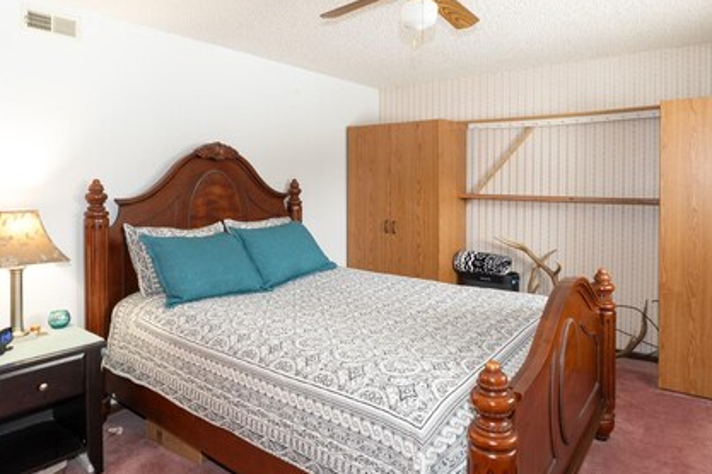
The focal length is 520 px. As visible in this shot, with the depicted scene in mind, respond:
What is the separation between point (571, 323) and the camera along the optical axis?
213 cm

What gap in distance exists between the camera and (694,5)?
2.91m

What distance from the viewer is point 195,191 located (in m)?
3.48

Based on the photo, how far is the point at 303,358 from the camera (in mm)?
2052

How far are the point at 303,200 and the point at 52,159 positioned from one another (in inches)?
81.0

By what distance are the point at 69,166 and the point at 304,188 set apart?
1.98 metres

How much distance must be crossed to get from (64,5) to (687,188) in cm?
388

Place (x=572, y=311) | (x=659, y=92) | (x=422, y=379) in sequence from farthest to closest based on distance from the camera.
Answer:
(x=659, y=92) → (x=572, y=311) → (x=422, y=379)

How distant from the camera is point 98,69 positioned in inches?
119

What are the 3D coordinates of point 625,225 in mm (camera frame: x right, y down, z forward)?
(2104, -93, 4146)

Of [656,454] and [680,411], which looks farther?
[680,411]

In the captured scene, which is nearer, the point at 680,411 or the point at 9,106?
the point at 9,106

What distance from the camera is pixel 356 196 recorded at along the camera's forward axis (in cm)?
495

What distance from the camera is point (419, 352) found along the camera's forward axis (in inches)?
80.1

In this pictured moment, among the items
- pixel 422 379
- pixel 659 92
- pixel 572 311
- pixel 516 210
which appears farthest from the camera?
pixel 516 210

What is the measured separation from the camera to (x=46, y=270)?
2875mm

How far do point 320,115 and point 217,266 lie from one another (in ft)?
7.06

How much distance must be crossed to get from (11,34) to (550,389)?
3040 millimetres

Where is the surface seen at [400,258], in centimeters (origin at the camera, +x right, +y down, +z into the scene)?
(39, 18, 468)

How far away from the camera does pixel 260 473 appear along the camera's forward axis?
2.14 meters

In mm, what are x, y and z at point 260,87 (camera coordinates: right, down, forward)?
(-750, -1171, 4027)

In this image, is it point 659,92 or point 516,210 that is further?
point 516,210

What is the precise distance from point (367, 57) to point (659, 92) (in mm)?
2190
